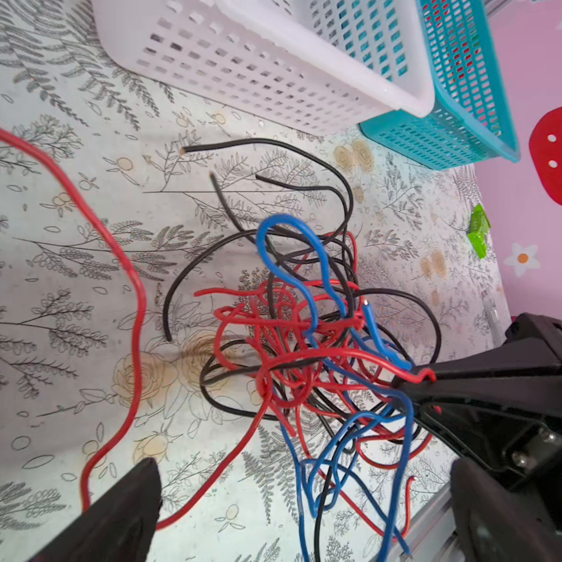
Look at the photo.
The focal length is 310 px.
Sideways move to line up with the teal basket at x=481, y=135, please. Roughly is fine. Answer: I'd say 182 mm right.
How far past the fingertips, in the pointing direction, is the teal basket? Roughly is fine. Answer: The teal basket is 305 mm ahead.
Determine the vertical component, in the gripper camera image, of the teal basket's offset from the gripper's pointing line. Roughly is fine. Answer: Approximately 76 mm up.
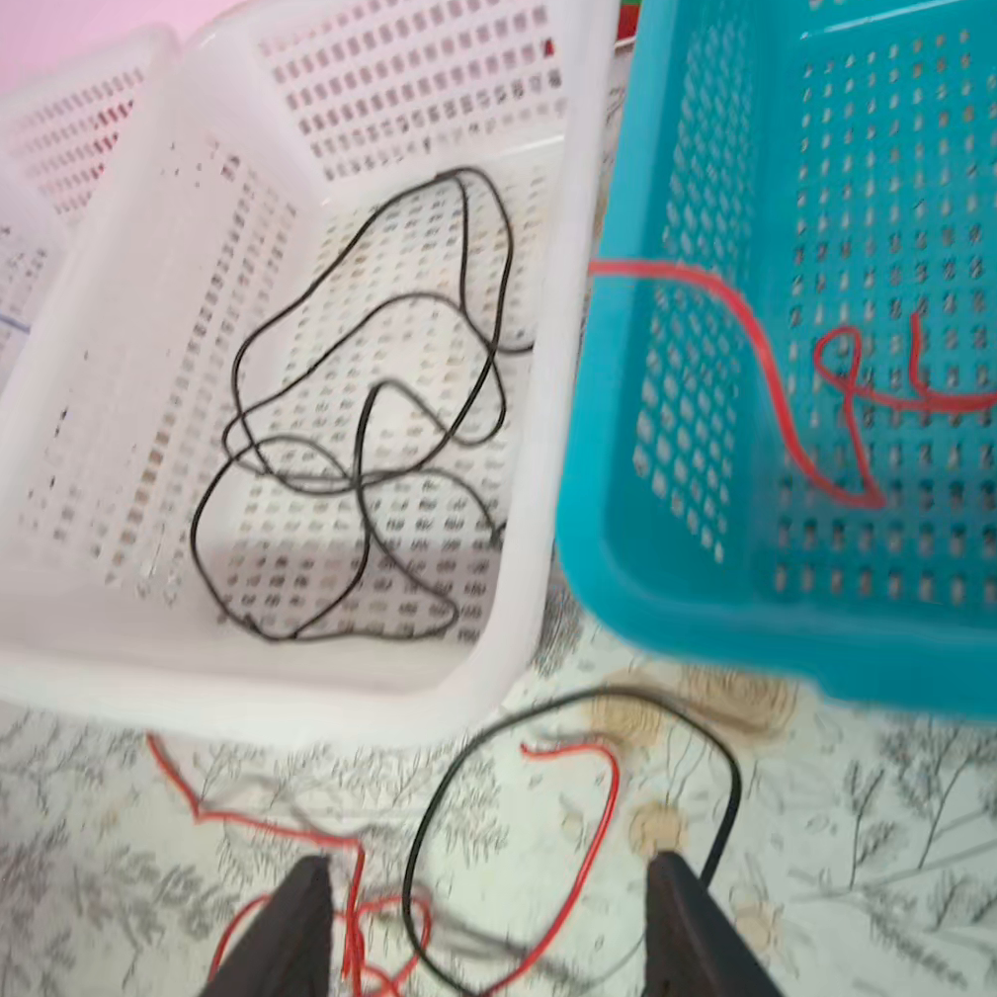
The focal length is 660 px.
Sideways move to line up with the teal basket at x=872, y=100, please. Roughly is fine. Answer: I'd say 172 mm right.
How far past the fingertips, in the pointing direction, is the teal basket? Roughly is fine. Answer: The teal basket is 290 mm ahead.
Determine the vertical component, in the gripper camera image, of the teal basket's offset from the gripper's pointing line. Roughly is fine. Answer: Approximately 112 mm up.
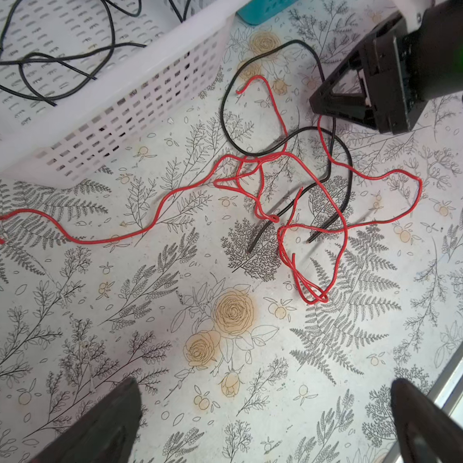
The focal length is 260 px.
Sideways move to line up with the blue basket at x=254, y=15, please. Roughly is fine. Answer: I'd say 17 mm left.
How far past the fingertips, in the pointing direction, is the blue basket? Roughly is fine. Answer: The blue basket is 303 mm ahead.
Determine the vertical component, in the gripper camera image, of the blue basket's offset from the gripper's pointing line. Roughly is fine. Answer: Approximately 167 mm up.
